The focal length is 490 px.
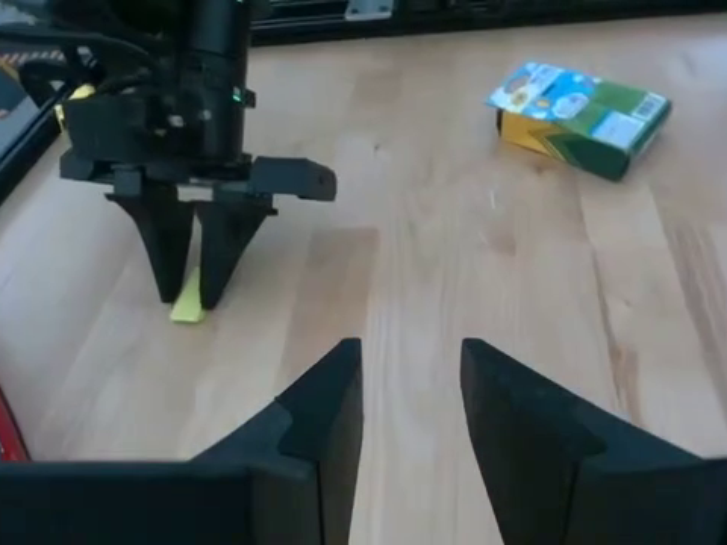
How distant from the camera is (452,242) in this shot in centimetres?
33.5

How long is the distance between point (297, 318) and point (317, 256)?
0.052 metres

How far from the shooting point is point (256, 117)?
0.470 m

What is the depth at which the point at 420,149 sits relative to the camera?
40.3cm

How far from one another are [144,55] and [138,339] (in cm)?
17.5

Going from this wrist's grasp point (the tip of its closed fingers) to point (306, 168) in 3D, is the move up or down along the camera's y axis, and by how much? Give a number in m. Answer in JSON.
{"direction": "up", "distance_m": 0.078}

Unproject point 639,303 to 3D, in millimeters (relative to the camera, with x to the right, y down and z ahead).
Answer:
(162, 18, 284)

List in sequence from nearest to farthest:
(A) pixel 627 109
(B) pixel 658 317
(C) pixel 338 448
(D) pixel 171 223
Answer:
1. (C) pixel 338 448
2. (B) pixel 658 317
3. (D) pixel 171 223
4. (A) pixel 627 109

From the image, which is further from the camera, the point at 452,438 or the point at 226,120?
the point at 226,120

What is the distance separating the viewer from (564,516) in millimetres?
62

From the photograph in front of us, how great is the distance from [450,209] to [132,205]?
0.695 feet

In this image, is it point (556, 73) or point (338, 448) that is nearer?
point (338, 448)

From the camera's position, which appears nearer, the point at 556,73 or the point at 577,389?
the point at 577,389

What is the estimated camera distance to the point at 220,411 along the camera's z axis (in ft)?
0.923

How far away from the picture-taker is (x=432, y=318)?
0.982 ft

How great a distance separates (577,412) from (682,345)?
0.792 ft

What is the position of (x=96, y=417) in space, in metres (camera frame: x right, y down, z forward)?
(-0.160, 0.086, 0.291)

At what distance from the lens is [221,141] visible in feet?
0.936

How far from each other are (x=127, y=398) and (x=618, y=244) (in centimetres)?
32.2

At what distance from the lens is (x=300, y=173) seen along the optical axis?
0.274 m

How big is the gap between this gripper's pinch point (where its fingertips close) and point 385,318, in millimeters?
195

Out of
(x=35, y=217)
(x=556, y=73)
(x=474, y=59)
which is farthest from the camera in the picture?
(x=474, y=59)

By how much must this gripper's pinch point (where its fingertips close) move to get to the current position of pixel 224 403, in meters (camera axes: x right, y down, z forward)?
(-0.092, 0.056, 0.175)

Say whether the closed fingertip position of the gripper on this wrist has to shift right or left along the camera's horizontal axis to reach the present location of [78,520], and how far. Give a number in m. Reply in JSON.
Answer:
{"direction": "left", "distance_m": 0.033}

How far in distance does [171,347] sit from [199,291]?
42mm

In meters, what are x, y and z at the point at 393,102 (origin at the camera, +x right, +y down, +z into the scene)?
(0.027, -0.157, 0.453)

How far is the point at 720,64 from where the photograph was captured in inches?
16.39
